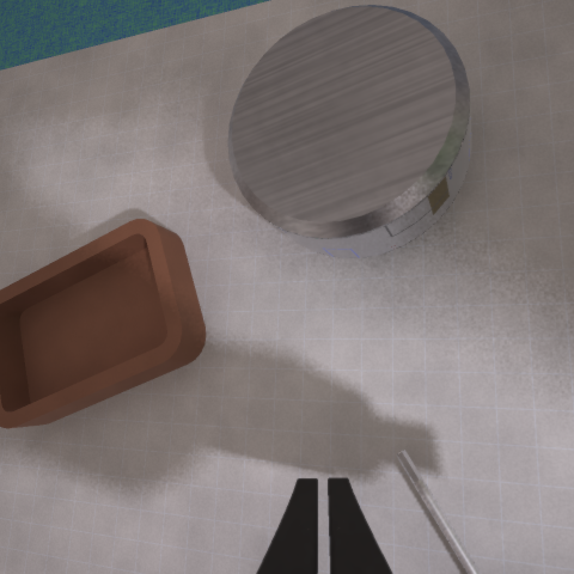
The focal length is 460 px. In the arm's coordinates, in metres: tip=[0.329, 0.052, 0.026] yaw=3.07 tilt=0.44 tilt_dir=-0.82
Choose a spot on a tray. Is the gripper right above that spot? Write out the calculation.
Tray: pixel (91, 325)
Where the gripper would land: (331, 478)
Offset right in the image ~ -0.112 m
Offset up in the image ~ 0.061 m
Image right, in the arm's axes = (cos(yaw), sin(yaw)) = (cos(3.07), sin(3.07)) = (-0.997, 0.072)
Image up, in the arm's axes = (-sin(yaw), cos(yaw)) = (-0.072, -0.997)
Move = offset right * image right + offset up * image up = -0.112 * (-0.997, 0.072) + 0.061 * (-0.072, -0.997) = (0.107, -0.069) m
New position = tip + move = (0.329, 0.052) + (0.107, -0.069) = (0.436, -0.017) m
Length of the move = sqrt(0.107**2 + (-0.069)**2) = 0.127 m
Lined up (within 0.02 m)? 0.127 >= 0.02, so no
